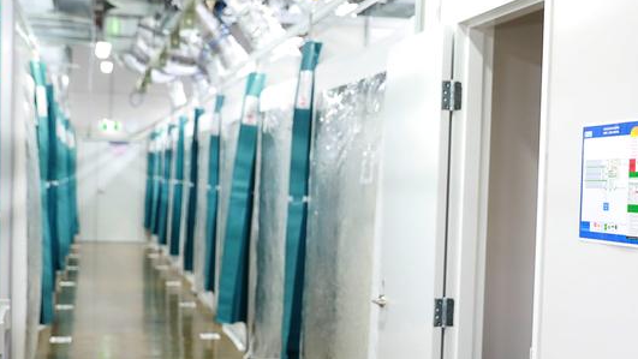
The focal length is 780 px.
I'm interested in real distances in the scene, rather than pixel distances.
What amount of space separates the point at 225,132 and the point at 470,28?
14.9 feet

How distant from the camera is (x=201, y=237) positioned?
8.37m

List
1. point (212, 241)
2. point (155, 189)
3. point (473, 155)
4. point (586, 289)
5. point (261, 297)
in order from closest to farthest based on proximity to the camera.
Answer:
point (586, 289) → point (473, 155) → point (261, 297) → point (212, 241) → point (155, 189)

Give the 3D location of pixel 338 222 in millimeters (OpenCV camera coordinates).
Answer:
(99, 224, 4017)

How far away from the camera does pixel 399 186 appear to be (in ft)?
10.1

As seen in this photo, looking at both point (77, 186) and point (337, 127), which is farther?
point (77, 186)

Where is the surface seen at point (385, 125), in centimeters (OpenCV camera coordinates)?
(27, -22, 322)

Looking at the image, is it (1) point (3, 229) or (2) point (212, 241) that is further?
(2) point (212, 241)

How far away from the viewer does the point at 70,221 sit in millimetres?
11152

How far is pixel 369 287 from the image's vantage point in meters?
3.63

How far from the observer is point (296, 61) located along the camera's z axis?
5.23 m

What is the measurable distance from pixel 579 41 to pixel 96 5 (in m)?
7.57

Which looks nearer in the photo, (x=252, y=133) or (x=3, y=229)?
(x=3, y=229)

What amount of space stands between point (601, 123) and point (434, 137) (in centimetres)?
92

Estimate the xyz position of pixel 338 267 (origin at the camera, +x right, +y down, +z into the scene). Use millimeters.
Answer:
(99, 451, 3999)

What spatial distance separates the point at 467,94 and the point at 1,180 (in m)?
2.17

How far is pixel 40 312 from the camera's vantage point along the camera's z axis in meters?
5.84

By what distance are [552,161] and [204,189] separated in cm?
657

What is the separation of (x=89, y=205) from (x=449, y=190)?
1336 centimetres

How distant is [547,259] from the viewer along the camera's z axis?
81.8 inches

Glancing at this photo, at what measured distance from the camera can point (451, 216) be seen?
273 cm

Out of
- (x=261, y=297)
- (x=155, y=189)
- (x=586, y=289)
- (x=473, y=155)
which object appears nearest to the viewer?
(x=586, y=289)

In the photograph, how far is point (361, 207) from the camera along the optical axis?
3744 millimetres
